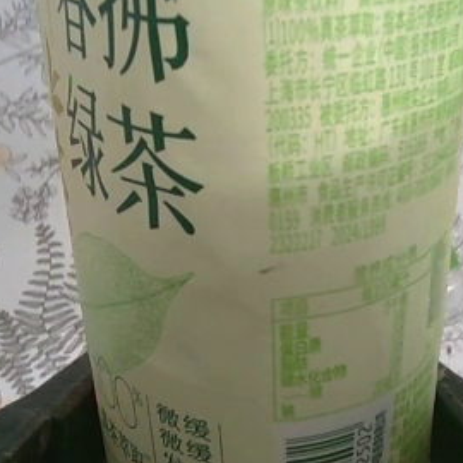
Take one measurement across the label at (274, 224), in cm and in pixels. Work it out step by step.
Real size ≈ 4.8 cm
Endpoints: (71, 224), (448, 224)
Size in the image = 448 - 71 = 377 px
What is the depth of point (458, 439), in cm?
9.9
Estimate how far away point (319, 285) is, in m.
0.075
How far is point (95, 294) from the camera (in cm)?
8.7
